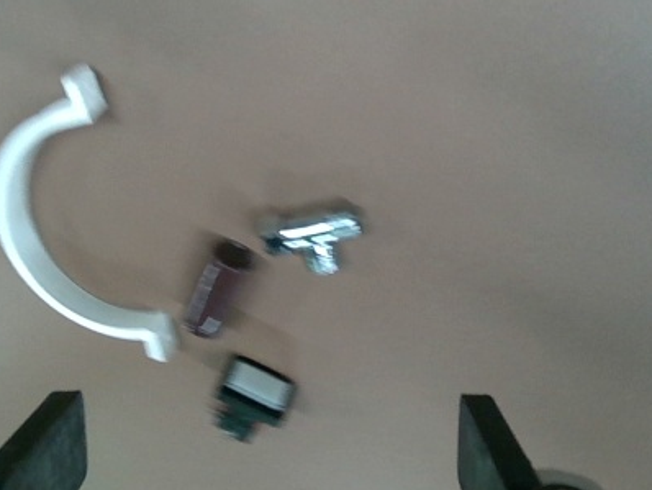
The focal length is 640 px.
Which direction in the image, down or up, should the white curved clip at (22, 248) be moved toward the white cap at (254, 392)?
down
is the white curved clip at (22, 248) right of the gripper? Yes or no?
No.
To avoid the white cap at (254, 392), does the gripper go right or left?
right
